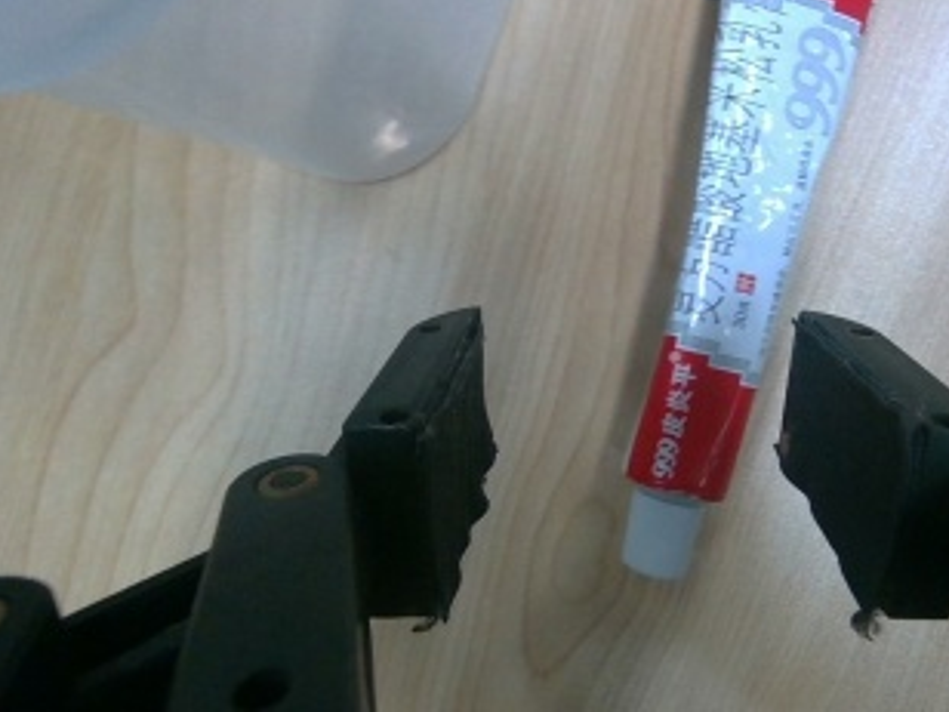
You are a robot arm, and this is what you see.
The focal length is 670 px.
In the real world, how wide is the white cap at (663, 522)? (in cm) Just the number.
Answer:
1.3
